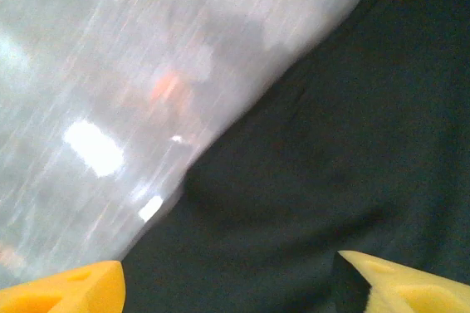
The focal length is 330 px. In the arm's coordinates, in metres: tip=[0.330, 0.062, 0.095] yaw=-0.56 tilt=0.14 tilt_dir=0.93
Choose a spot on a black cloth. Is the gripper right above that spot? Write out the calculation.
Black cloth: at (362, 154)
Going straight down, the gripper lands at: (226, 163)
Gap right in the image ≈ 0.071 m
Gap up in the image ≈ 0.005 m
Image right, in the arm's axes = (cos(yaw), sin(yaw)) = (cos(-0.56), sin(-0.56)) = (0.847, -0.531)
Image up, in the arm's axes = (-sin(yaw), cos(yaw)) = (0.531, 0.847)
Move = gap right · image right + gap up · image up = 0.071 · (0.847, -0.531) + 0.005 · (0.531, 0.847) = (0.063, -0.033) m
Goal = tip + move = (0.330, 0.062) + (0.063, -0.033) = (0.393, 0.029) m
Distance to move = √(0.063² + (-0.033)²) = 0.071 m
Lined up (within 0.02 m)? 0.071 ≥ 0.02, so no
